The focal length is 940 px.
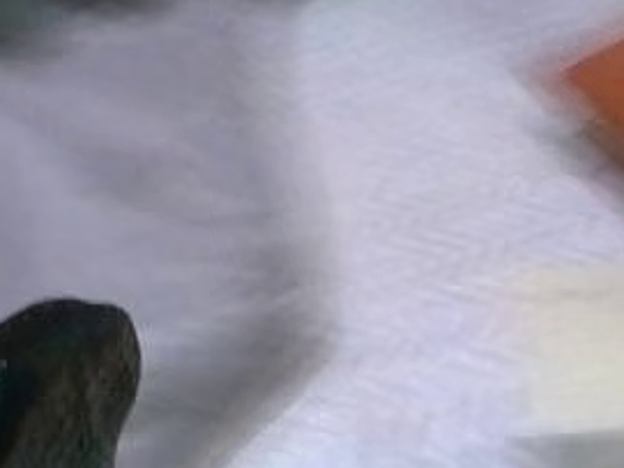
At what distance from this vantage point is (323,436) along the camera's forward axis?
1.628 ft

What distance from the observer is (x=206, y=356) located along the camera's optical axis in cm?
56.4

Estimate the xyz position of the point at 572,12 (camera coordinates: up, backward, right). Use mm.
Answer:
(184, -760, 216)

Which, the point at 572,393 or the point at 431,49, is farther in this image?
the point at 431,49

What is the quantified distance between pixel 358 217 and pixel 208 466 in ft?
0.672

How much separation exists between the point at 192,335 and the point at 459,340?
16.9 cm

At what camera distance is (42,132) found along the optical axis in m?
0.786

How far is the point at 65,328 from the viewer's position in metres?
0.089

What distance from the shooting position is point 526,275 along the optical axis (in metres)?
0.540

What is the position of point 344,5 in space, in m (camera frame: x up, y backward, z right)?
(0.206, -0.838, 0.030)

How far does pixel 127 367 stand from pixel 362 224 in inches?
20.39

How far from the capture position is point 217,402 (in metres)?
0.534

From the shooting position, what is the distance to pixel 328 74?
2.551 feet

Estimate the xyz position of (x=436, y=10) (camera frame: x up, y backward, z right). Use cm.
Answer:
(19.5, -80.4, 10.9)

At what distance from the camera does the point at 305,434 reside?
1.644ft

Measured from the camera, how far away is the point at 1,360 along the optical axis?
0.078 meters

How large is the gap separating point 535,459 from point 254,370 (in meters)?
0.175

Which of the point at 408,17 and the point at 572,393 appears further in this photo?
the point at 408,17

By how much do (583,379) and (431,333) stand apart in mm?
92

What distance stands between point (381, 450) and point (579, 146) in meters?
0.265
